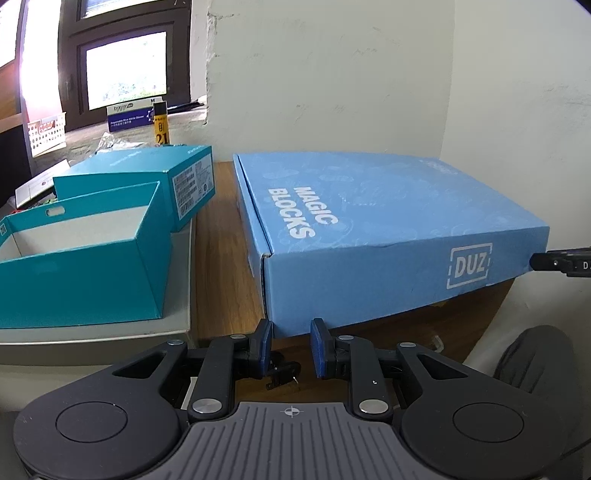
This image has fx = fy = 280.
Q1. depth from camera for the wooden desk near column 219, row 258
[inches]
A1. 9.9 inches

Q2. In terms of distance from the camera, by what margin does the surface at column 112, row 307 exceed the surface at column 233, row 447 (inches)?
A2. 3.4 inches

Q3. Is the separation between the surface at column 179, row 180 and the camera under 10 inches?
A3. Yep

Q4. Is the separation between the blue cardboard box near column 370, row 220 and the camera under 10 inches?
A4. Yep

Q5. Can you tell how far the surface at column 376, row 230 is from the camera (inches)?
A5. 7.0 inches

